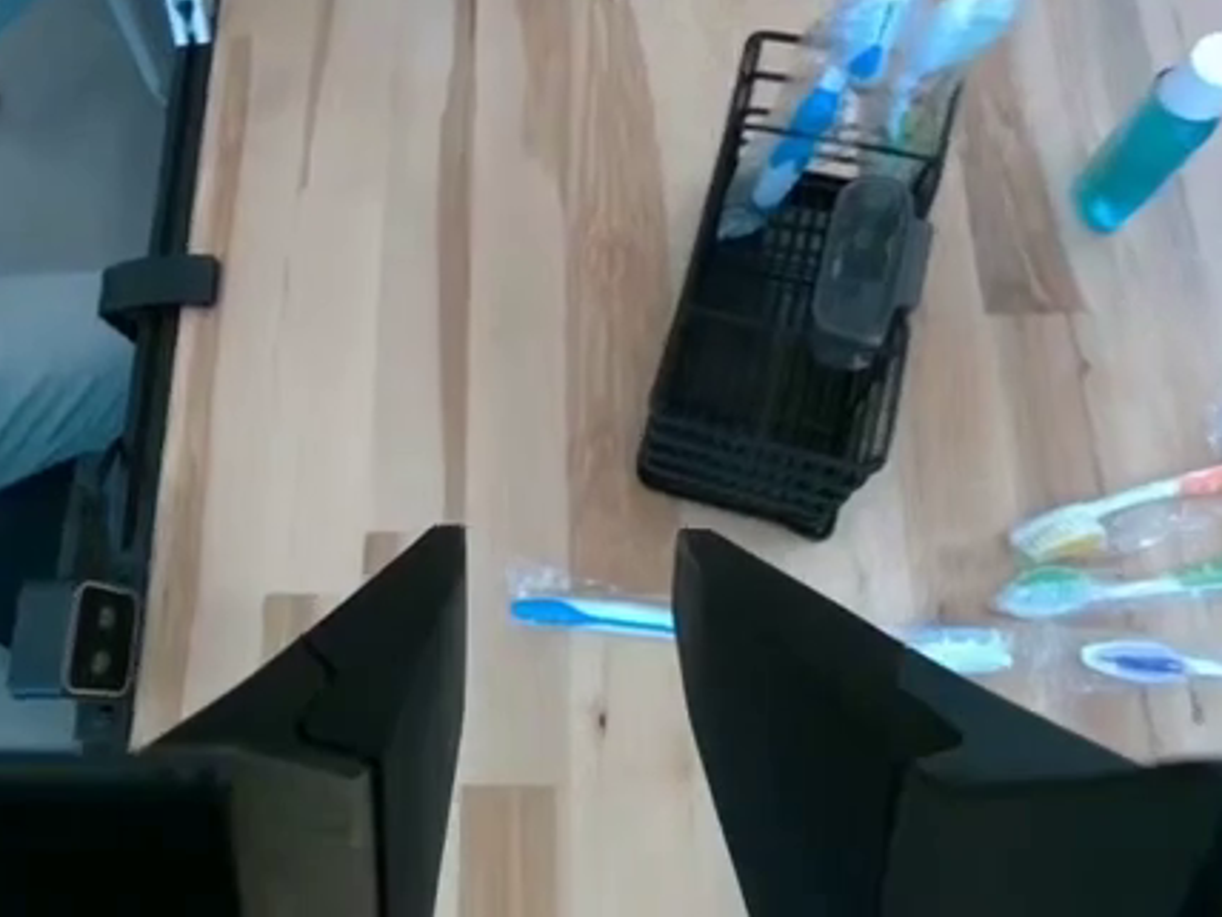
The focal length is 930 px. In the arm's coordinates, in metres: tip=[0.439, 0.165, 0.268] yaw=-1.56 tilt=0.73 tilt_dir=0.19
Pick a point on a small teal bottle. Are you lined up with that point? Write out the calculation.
Small teal bottle: at (1172, 127)
Going straight down, the gripper lands at: (616, 695)
Gap right in the picture: about 0.211 m
Gap up in the picture: about 0.193 m
Picture right, in the arm's axes = (cos(yaw), sin(yaw)) = (cos(-1.56), sin(-1.56)) = (0.011, -1.000)
Picture up, in the arm's axes = (-sin(yaw), cos(yaw)) = (1.000, 0.011)
Move = gap right * picture right + gap up * picture up = 0.211 * (0.011, -1.000) + 0.193 * (1.000, 0.011) = (0.195, -0.209) m
Goal = tip + move = (0.439, 0.165) + (0.195, -0.209) = (0.634, -0.044) m
Length of the move = sqrt(0.195^2 + (-0.209)^2) = 0.286 m
Lined up (within 0.02 m)? 0.286 >= 0.02, so no
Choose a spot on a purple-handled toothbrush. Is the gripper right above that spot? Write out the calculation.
Purple-handled toothbrush: at (1140, 661)
Going straight down, the gripper lands at: (616, 695)
Gap right in the picture: about 0.190 m
Gap up in the picture: about 0.010 m
Picture right, in the arm's axes = (cos(yaw), sin(yaw)) = (cos(-1.56), sin(-1.56)) = (0.011, -1.000)
Picture up, in the arm's axes = (-sin(yaw), cos(yaw)) = (1.000, 0.011)
Move = gap right * picture right + gap up * picture up = 0.190 * (0.011, -1.000) + 0.010 * (1.000, 0.011) = (0.012, -0.190) m
Goal = tip + move = (0.439, 0.165) + (0.012, -0.190) = (0.451, -0.025) m
Length of the move = sqrt(0.012^2 + (-0.190)^2) = 0.190 m
Lined up (within 0.02 m)? 0.190 >= 0.02, so no
